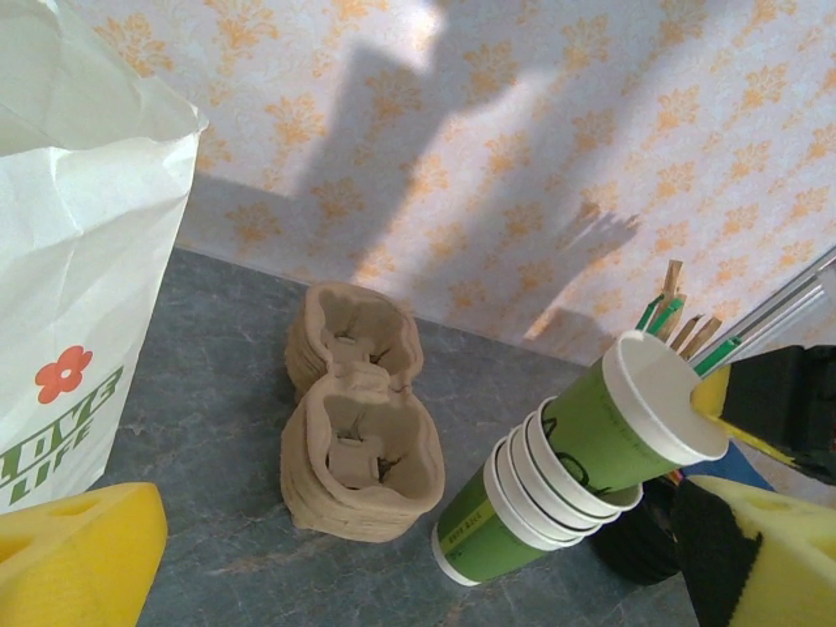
Query: If the paper cup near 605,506 were pushed directly away from the centre of the photo, which way would it move in the image, left or right? Format: JSON
Result: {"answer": "right"}
Query: Which half of the photo would you search to find the bag near 88,288, right or left? Format: JSON
Result: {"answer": "left"}
